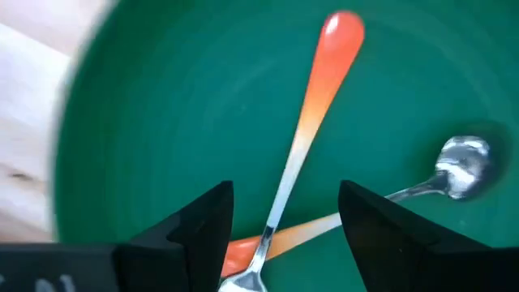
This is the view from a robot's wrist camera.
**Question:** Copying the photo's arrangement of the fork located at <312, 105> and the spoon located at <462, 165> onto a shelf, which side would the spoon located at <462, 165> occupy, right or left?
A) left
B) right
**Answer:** B

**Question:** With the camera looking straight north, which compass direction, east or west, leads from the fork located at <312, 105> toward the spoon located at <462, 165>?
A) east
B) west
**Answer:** A

